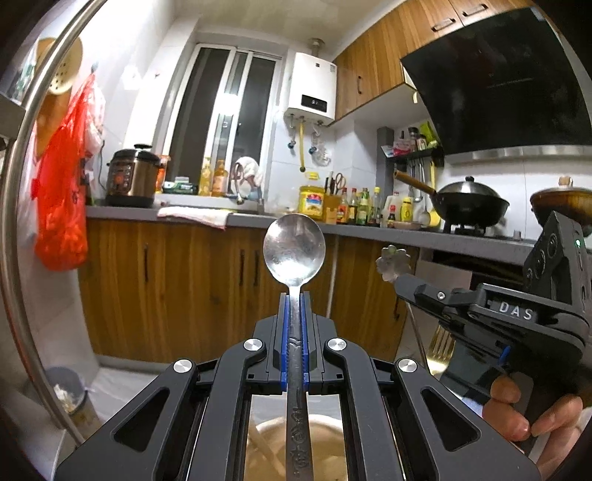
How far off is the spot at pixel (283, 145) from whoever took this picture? 1.492 m
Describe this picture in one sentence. A black gripper holds a metal spoon upright in a kitchen with wooden cabinets, a grey counter, cooking pans and bottles, while a hand is visible at the right.
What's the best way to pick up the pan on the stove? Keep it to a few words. Grip its long wooden handle.
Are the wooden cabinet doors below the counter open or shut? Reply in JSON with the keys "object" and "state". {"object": "lower cabinet doors", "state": "shut"}
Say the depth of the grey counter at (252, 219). 0.887 m
